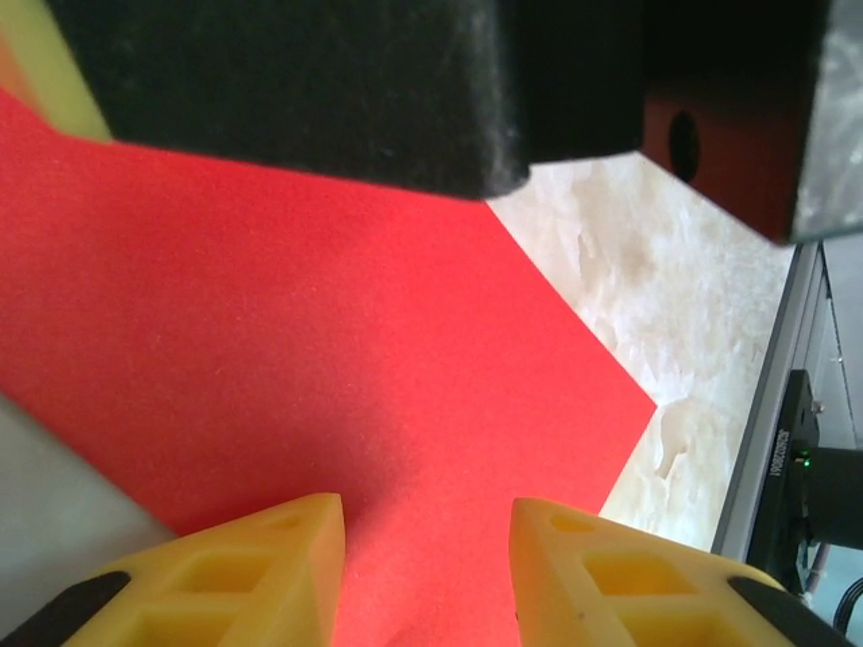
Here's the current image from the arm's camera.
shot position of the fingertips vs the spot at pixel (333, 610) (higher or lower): higher
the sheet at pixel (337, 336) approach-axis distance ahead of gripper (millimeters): 25
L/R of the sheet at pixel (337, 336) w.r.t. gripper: left
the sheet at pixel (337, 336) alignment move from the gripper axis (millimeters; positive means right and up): (-18, 24)
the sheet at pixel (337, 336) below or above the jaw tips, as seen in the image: above
